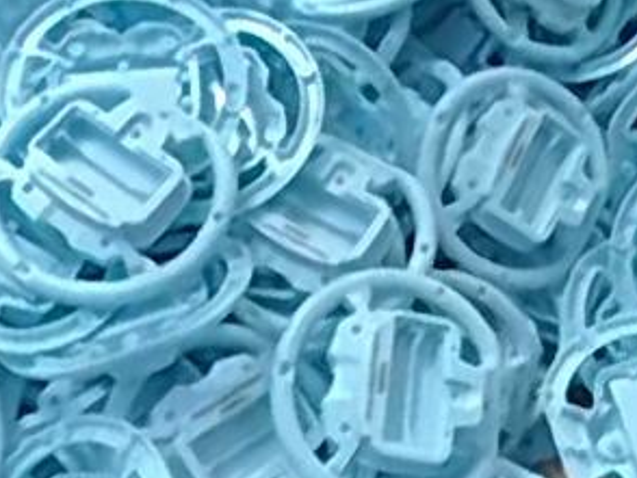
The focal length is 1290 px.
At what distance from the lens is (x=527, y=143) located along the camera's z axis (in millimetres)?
596

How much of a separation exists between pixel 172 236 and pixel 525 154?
16.6 cm

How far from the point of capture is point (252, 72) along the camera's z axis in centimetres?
58.1

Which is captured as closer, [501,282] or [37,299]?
[37,299]

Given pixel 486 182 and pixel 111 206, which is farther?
pixel 486 182

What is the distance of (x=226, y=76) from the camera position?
57.9cm

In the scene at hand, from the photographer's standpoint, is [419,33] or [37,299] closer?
[37,299]

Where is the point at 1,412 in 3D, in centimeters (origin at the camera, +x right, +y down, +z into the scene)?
(-12.2, 6.7, 51.1)

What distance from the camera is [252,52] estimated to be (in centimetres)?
58.5

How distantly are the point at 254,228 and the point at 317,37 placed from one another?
0.096m

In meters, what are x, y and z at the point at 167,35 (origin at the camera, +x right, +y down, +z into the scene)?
(-0.068, -0.092, 0.582)

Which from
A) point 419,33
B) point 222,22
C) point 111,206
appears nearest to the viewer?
point 111,206

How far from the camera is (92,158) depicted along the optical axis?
0.538 metres

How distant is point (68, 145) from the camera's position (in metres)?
0.535

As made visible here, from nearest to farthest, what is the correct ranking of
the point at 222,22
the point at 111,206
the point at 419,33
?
1. the point at 111,206
2. the point at 222,22
3. the point at 419,33

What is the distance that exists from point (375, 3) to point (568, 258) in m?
0.155

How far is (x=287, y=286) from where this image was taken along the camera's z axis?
1.827 ft

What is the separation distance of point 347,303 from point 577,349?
120mm

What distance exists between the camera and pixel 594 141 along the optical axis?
2.004 feet

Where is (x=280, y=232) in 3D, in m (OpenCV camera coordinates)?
(-0.016, -0.003, 0.556)

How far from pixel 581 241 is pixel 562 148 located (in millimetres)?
46

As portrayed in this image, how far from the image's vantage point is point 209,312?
1.713ft

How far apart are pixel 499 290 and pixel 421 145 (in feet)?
0.251
